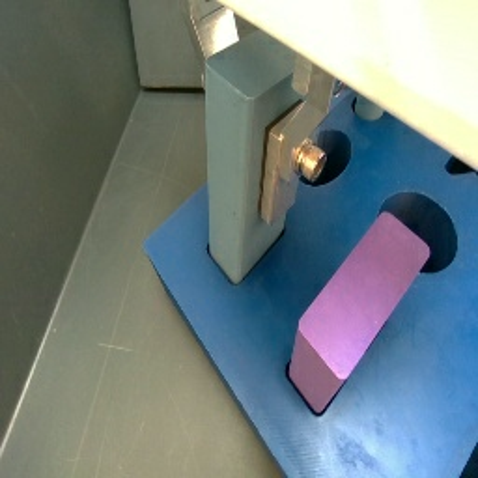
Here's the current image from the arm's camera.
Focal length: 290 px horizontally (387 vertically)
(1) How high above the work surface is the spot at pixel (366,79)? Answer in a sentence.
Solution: Relative to the work surface, the height of the spot at pixel (366,79) is 0.155 m.
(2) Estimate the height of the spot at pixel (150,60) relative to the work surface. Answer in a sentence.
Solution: Measured up from the work surface, the spot at pixel (150,60) is at 0.023 m.
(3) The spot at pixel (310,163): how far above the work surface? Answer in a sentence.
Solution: The spot at pixel (310,163) is 0.114 m above the work surface.
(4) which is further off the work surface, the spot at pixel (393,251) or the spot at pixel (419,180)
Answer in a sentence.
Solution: Of the spot at pixel (393,251) and the spot at pixel (419,180), the spot at pixel (393,251) is higher.
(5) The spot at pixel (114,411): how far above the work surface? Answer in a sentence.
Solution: Measured up from the work surface, the spot at pixel (114,411) is at 0.000 m.
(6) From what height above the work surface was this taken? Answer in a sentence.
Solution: The lens's height over the work surface is 0.200 m.
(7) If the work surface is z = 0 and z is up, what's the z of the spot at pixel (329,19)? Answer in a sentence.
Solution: The spot at pixel (329,19) is 0.161 m above the work surface.
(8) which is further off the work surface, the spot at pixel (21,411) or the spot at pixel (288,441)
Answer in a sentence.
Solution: Of the spot at pixel (21,411) and the spot at pixel (288,441), the spot at pixel (288,441) is higher.
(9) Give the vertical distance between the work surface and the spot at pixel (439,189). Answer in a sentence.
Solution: Relative to the work surface, the height of the spot at pixel (439,189) is 0.039 m.
